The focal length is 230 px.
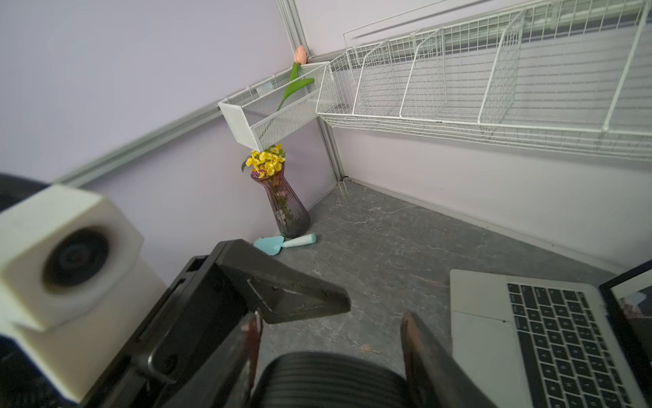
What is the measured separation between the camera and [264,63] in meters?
0.622

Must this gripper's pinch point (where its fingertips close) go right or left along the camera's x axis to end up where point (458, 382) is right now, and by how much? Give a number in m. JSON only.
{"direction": "right", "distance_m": 0.035}

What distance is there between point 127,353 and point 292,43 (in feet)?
2.388

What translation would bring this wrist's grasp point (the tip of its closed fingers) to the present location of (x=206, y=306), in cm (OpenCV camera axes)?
(-6.6, 0.4, 2.8)

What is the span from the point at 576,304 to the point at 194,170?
804mm

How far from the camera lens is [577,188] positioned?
0.388 meters

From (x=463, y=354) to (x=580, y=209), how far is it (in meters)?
0.313

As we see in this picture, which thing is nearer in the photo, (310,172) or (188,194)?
(188,194)

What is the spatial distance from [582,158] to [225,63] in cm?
73.4

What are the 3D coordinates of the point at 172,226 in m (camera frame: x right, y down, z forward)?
(-0.393, 0.067, 0.578)

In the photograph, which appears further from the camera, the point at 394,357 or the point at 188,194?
the point at 188,194

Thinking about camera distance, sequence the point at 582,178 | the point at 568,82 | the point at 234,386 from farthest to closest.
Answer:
the point at 582,178 > the point at 568,82 > the point at 234,386

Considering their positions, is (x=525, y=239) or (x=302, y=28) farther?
(x=302, y=28)

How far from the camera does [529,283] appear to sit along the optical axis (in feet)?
1.360

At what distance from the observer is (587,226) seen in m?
0.402

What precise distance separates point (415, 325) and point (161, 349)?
0.110 meters

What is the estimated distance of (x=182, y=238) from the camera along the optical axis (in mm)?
599

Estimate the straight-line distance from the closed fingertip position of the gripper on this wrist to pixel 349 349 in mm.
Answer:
394

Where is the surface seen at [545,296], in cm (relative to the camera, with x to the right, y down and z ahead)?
(37.3, 15.7, 39.1)

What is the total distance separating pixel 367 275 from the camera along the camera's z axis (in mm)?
530

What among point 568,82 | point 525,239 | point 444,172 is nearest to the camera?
point 568,82

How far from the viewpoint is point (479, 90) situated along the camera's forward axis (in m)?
0.409

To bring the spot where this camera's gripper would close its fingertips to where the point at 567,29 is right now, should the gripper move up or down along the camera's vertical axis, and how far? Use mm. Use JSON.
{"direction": "up", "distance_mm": 254}

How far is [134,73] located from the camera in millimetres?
463

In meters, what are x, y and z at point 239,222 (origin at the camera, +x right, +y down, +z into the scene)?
(-0.267, 0.068, 0.693)

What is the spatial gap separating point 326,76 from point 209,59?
285 millimetres

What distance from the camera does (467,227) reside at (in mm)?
547
